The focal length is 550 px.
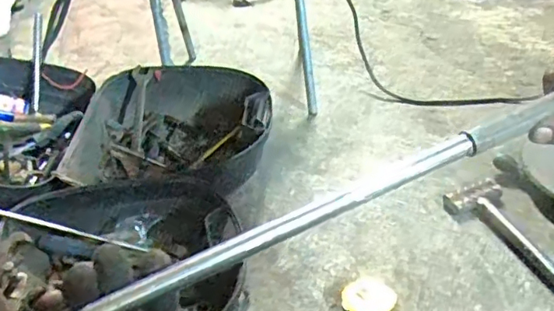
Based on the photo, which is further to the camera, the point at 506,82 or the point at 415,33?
the point at 415,33

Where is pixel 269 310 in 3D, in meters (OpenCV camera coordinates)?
(-0.012, 0.247, 0.873)

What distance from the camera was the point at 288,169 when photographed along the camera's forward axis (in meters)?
1.146

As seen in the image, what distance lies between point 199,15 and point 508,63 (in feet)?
3.088

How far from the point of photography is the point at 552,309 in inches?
33.31

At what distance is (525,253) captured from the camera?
91.7 centimetres

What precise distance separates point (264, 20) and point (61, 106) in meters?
0.691

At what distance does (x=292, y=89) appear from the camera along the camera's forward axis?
4.520ft

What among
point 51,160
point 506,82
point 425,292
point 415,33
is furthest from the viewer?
point 415,33

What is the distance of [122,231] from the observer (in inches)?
38.27

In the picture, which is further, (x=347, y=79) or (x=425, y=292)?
(x=347, y=79)

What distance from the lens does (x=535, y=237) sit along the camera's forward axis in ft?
3.086

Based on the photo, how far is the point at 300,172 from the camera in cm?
113.3

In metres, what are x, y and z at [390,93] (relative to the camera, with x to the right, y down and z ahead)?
(0.272, -0.148, 1.312)

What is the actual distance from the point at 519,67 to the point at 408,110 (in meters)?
0.373

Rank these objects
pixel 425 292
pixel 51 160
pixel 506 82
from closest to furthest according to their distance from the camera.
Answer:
pixel 425 292
pixel 51 160
pixel 506 82

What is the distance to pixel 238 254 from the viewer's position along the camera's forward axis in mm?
350

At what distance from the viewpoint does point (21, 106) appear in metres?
1.221

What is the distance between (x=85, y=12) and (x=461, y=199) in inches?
55.32

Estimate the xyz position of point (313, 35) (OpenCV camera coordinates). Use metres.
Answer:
(0.100, -0.333, 1.524)

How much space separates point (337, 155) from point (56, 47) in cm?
97.4

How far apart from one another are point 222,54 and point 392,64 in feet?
1.598

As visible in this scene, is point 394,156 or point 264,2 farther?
point 264,2
